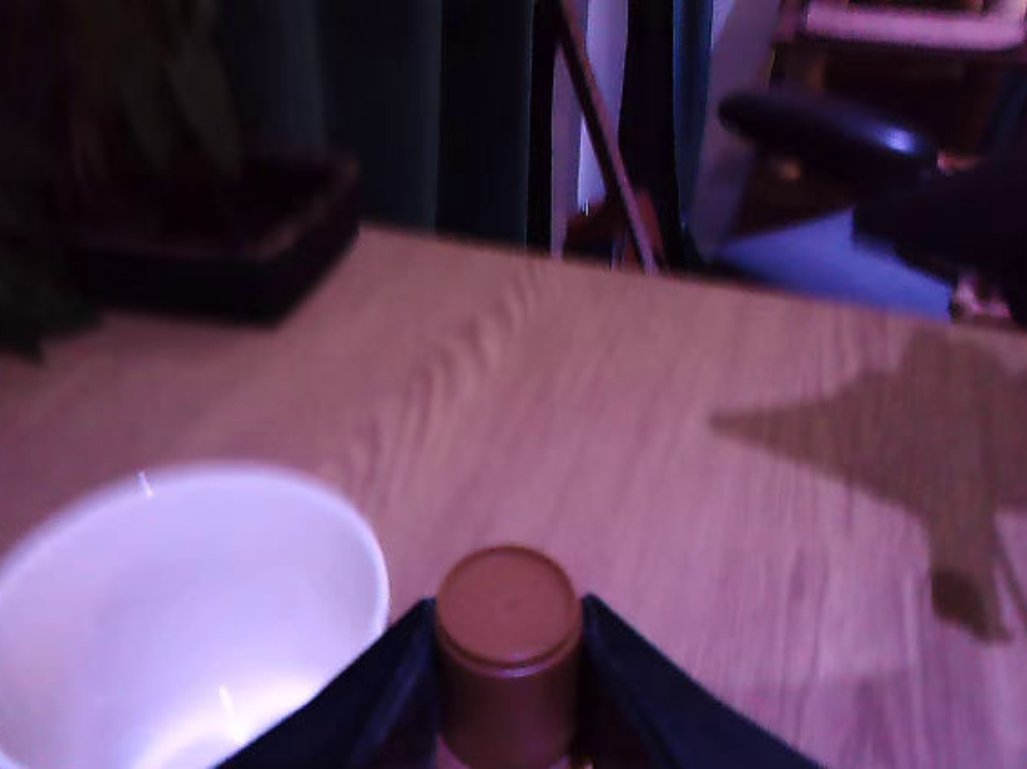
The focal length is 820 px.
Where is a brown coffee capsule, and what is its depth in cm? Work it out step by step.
Pixel: (508, 612)
Edges: (443, 673), (577, 673)
Span in pixels = 577 - 443 = 134 px
Real span ≈ 1.8 cm
Distance from the camera = focal length · real span / span in pixels = 820 · 1.8 / 134 = 11.0 cm
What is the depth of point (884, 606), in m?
0.259
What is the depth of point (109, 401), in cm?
35.8
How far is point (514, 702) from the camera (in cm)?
10.5
